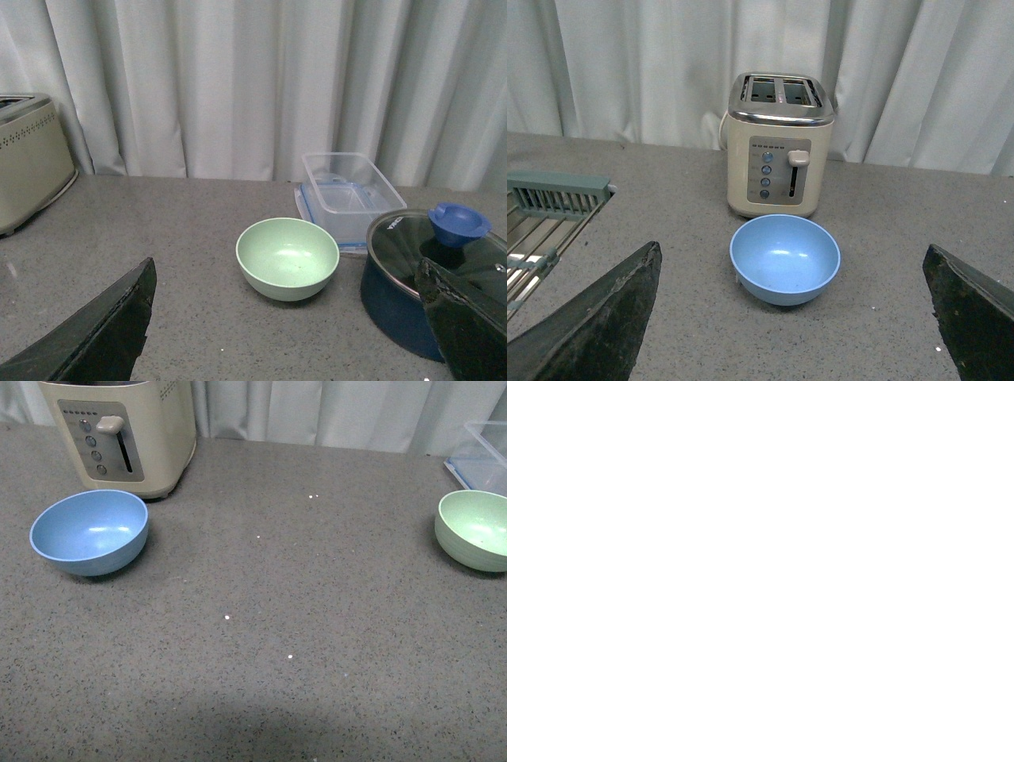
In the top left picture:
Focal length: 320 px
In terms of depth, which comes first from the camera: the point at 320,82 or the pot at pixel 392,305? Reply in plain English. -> Between the point at 320,82 and the pot at pixel 392,305, the one that comes first in depth is the pot at pixel 392,305.
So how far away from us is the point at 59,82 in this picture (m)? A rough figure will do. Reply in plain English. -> The estimated depth of the point at 59,82 from the camera is 0.62 meters.
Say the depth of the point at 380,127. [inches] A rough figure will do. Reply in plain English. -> Relative to the camera, the point at 380,127 sits at a depth of 25 inches.
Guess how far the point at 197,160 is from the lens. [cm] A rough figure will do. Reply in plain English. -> Relative to the camera, the point at 197,160 sits at a depth of 69 centimeters.
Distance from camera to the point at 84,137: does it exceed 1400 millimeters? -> no
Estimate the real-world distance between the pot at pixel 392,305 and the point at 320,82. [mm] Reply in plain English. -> Going straight from the pot at pixel 392,305 to the point at 320,82 covers 415 millimeters.
